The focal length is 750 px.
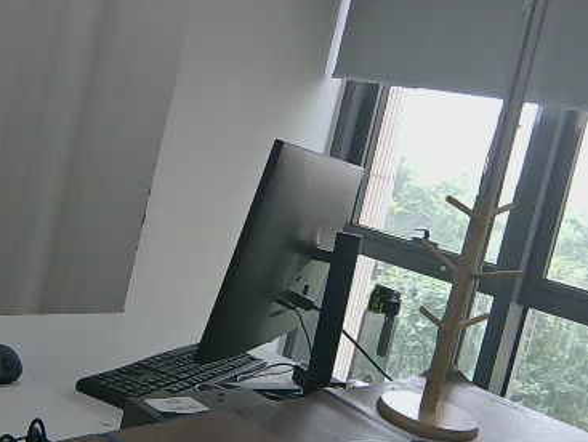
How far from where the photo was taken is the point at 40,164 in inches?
100.87

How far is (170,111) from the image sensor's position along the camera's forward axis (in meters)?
2.402

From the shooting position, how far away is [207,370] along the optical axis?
54.32 inches

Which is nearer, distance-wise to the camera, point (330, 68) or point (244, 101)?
point (244, 101)

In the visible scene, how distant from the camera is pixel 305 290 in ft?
4.279

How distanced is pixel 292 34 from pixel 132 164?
32.75 inches

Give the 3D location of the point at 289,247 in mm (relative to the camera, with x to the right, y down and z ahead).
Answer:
(-8, 41, 1143)

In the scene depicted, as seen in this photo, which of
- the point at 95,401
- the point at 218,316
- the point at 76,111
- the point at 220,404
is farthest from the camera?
the point at 76,111

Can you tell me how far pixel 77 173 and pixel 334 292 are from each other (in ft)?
5.350

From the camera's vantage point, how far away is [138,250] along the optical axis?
2.435 metres

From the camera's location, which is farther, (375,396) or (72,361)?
(72,361)

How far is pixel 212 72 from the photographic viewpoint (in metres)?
2.526

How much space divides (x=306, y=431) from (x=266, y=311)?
0.838 feet

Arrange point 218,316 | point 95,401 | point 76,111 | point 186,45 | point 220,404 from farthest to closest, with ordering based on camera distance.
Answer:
point 76,111 > point 186,45 > point 95,401 > point 220,404 > point 218,316

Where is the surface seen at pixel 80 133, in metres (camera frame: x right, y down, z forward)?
(-0.745, -0.305, 2.592)

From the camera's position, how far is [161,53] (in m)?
2.421

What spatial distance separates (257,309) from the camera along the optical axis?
110.9cm

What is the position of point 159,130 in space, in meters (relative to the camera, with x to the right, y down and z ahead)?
(-0.436, -0.294, 2.407)

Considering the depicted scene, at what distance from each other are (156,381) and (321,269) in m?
0.348

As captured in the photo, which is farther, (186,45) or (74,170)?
(74,170)

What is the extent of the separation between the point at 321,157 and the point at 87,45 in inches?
64.98

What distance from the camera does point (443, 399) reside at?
4.092 feet

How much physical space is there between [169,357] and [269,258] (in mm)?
430
